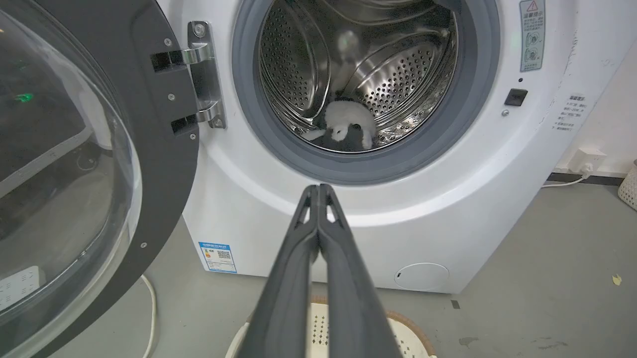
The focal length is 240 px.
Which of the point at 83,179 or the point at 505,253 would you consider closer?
the point at 83,179

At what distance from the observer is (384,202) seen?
16.82 inches

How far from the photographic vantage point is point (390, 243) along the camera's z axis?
18.28 inches

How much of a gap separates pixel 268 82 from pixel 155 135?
18.9 cm

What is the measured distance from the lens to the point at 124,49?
22.2 centimetres

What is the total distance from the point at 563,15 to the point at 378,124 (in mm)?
262

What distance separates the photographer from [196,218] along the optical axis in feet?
1.54

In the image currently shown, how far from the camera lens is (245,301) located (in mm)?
553

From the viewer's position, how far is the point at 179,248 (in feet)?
2.13

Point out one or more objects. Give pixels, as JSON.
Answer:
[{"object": "perforated steel drum", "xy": [398, 74]}]

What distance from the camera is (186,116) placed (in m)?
0.30

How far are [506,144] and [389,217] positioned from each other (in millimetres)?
209

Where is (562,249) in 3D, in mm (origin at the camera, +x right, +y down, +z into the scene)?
(743, 232, 691)

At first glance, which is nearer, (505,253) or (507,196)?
(507,196)

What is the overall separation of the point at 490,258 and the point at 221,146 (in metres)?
0.76

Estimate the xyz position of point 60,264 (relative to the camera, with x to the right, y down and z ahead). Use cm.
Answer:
(-27.5, 10.0, 25.1)

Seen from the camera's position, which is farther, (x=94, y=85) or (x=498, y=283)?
(x=498, y=283)

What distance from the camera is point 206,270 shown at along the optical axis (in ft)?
2.00
